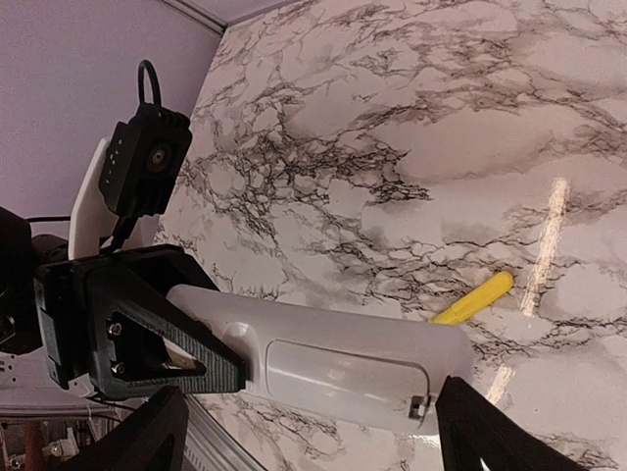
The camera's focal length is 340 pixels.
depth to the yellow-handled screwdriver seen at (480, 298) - 10 inches
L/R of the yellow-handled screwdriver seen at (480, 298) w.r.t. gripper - right
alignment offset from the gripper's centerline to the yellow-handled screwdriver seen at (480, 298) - right: 6 inches, down: 3 inches
